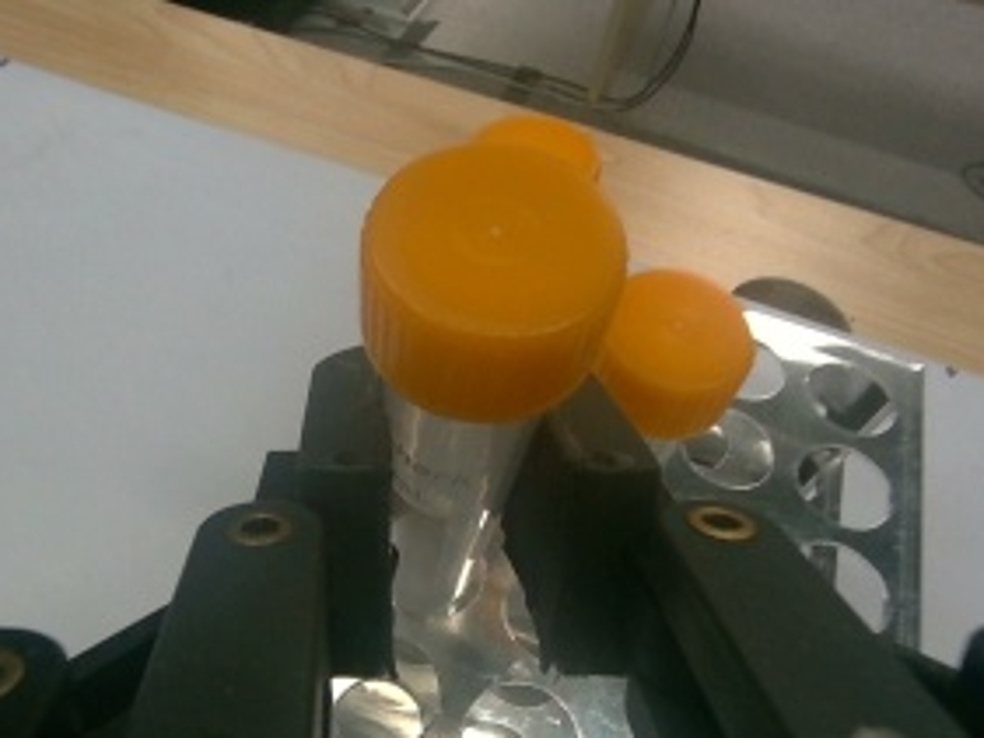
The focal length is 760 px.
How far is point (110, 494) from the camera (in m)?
0.223
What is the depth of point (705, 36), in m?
1.685
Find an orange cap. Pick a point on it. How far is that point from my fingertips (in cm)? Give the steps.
Where the fingertips would meet: at (451, 463), depth ~ 11.2 cm
Orange cap: at (492, 236), depth ~ 5.3 cm
Ahead = object depth - fingertip depth = 5.3 - 11.2 = -5.9 cm
Right of the fingertips ~ -0.2 cm
Down from the fingertips ~ -1.9 cm
Total distance = sqrt(ahead**2 + right**2 + down**2) = sqrt((-5.9)**2 + (-0.2)**2 + (-1.9)**2) = 6.2 cm
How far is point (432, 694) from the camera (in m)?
0.125
